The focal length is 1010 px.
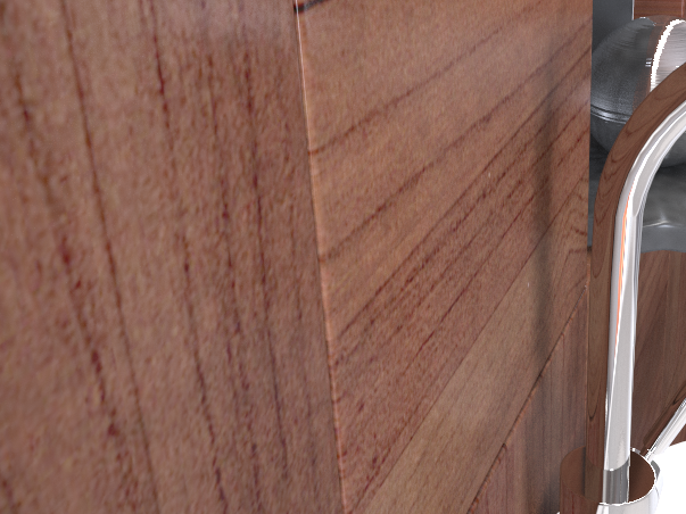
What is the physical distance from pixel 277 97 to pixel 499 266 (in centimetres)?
21

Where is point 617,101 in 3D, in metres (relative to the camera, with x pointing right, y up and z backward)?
(0.18, 0.10, -0.65)

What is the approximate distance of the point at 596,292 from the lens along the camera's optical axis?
41 centimetres

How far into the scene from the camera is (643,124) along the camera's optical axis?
37 centimetres

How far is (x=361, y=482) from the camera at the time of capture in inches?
12.8

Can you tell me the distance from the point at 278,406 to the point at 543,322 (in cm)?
28

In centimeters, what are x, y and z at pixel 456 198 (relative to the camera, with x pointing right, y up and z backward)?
(4, 2, -37)

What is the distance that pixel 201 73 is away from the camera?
21cm

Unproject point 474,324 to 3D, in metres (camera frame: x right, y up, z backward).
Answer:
(0.05, -0.03, -0.41)

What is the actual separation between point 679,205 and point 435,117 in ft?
1.16

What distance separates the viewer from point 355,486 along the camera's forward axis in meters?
0.32

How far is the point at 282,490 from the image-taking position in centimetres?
28

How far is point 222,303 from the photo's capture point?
0.23 metres

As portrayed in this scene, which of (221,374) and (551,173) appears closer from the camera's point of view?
(221,374)

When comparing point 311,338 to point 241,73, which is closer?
point 241,73

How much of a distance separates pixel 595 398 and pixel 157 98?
0.29 meters

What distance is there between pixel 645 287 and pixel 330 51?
1.98ft

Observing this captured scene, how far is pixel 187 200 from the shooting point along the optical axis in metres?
0.22

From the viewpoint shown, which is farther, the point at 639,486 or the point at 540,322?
the point at 540,322

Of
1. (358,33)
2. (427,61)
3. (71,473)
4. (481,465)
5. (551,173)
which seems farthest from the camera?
(551,173)

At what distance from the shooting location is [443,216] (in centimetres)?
36

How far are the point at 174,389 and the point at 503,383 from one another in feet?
0.88

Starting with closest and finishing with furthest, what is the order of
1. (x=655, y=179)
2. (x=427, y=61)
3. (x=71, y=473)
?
(x=71, y=473) → (x=427, y=61) → (x=655, y=179)
